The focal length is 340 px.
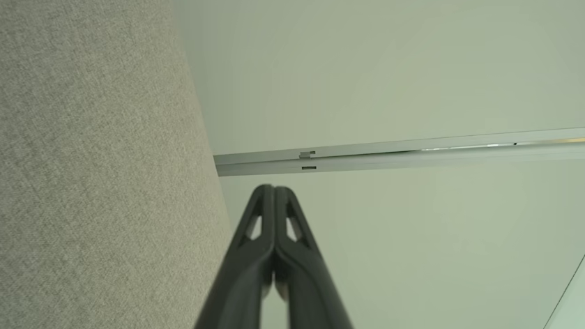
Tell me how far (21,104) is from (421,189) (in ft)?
2.641

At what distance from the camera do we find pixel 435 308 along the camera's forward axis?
3.457 feet

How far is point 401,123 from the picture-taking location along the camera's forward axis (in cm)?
71.9

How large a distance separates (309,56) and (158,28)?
0.377 metres

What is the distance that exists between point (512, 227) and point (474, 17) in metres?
0.556

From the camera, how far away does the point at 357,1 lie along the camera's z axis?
22.36 inches

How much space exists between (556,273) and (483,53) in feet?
2.371

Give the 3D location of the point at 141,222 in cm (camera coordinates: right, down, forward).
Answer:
(-10.4, 4.0, 22.8)

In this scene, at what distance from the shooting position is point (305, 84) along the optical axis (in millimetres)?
668

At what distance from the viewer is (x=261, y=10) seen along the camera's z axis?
579mm

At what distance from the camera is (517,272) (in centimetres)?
96.8

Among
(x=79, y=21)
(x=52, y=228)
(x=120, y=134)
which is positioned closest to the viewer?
(x=52, y=228)

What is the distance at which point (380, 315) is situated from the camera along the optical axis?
3.515 ft

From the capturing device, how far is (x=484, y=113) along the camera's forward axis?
27.42 inches

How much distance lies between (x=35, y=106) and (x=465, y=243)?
978mm

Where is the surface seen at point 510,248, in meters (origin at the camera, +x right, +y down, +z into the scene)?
(0.564, 0.219, 0.916)

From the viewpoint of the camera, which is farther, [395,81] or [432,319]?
[432,319]

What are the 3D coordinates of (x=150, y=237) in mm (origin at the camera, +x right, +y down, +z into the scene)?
(-102, 53, 238)

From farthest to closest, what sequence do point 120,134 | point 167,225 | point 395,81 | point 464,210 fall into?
point 464,210
point 395,81
point 167,225
point 120,134

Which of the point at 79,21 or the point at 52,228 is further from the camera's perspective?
the point at 79,21

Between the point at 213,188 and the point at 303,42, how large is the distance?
339 millimetres

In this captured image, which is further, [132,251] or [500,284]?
[500,284]

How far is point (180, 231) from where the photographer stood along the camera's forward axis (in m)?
0.288
